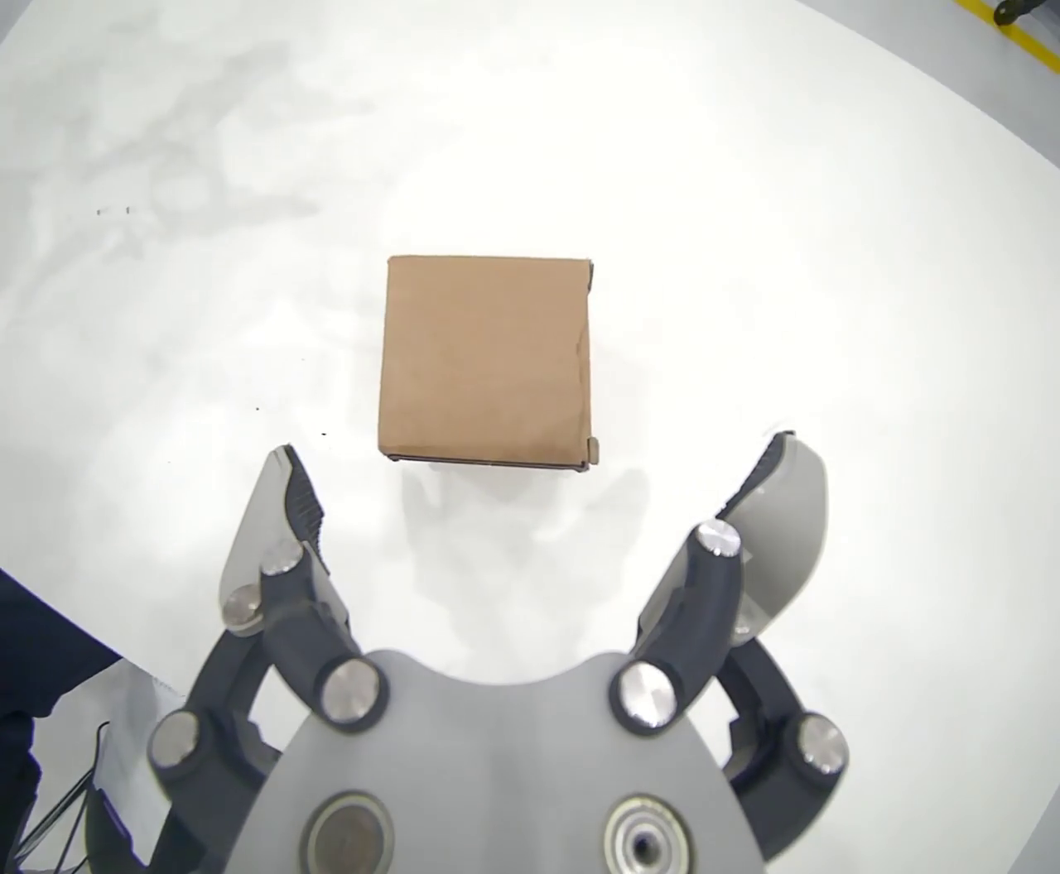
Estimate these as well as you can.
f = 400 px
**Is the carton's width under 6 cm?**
No

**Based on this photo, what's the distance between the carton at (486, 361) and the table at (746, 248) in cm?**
20.1 cm

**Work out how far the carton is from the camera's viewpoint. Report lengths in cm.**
15.6 cm

